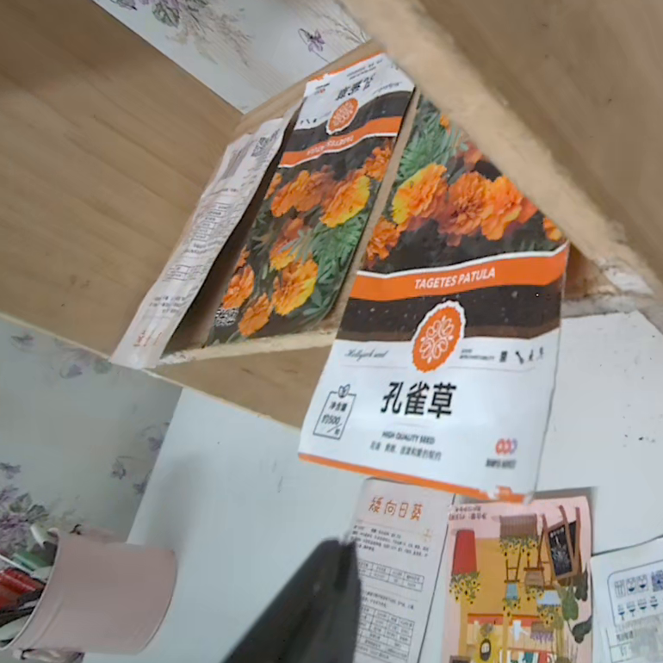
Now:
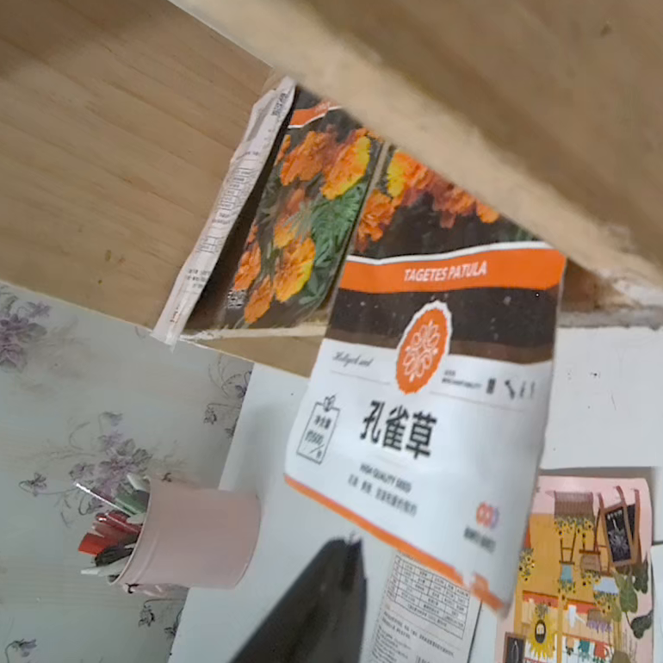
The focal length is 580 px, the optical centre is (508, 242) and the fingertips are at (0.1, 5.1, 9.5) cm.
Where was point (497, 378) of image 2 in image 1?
[508, 350]
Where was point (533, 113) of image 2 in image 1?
[576, 146]
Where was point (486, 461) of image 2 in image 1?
[503, 410]
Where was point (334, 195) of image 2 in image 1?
[335, 223]
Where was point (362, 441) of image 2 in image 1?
[383, 413]
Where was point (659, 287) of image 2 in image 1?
[637, 273]
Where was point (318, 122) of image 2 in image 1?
[311, 163]
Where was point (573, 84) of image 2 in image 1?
[594, 132]
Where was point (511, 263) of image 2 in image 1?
[516, 268]
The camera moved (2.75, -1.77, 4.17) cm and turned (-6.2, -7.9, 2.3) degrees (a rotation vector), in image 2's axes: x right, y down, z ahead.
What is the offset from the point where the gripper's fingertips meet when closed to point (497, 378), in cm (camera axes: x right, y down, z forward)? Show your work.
Same point in image 1: (508, 350)
Lens distortion: small
Without the rotation = (508, 350) rotated by (6.2, 7.9, -2.3) degrees = (591, 285)
Parallax in x = 591 - 497 = 94 px
Pixels from centre = 591 - 508 = 83 px
Depth = (focal length · move right - pixels from centre · move ahead) / parallax = (580 · 2.75 - 83 · 4.17) / 94 = (1595 - 346.11) / 94 = 1248.89 / 94 = 13.3 cm
Right of the camera ≈ -0.3 cm
Down from the camera ≈ 2.9 cm
From the fingertips = (right, down, depth) - fingertips = (-0.3, 2.9, 13.3) - (0.1, 5.1, 9.5) = (-0.4, -2.2, 3.8) cm
Between the fingers? no
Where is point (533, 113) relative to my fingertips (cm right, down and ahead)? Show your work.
Same point in image 1: (576, 146)
Lens distortion: small
Without the rotation = (576, 146) rotated by (6.2, 7.9, -2.3) degrees = (656, 72)
Parallax in x = 656 - 533 = 123 px
Pixels from centre = 656 - 508 = 148 px
Depth = (focal length · move right - pixels from centre · move ahead) / parallax = (580 · 2.75 - 148 · 4.17) / 123 = (1595 - 617.16) / 123 = 977.84 / 123 = 7.9 cm
Right of the camera = (x - centre x) · depth / focal length = (533 - 508) · 7.9 / 580 = 0.3 cm
Down from the camera = (y - centre y) · depth / focal length = (113 - 242) · 7.9 / 580 = -1.8 cm
From the fingertips = (right, down, depth) - fingertips = (0.3, -1.8, 7.9) - (0.1, 5.1, 9.5) = (0.2, -6.9, -1.6) cm
Between the fingers? no
